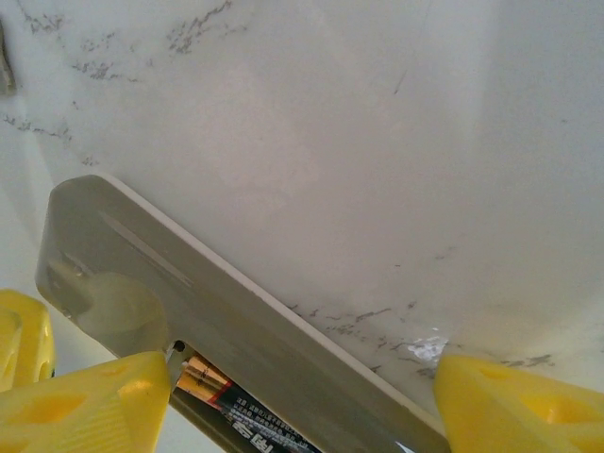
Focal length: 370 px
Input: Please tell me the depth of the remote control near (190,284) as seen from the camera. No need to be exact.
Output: 0.09 m
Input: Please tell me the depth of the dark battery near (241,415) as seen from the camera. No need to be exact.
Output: 0.09 m
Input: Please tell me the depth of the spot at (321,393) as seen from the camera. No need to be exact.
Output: 0.09 m
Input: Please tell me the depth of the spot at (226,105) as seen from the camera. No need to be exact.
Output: 0.09 m
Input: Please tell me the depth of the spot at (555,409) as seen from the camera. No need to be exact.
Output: 0.07 m
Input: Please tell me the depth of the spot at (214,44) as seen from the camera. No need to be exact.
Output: 0.09 m
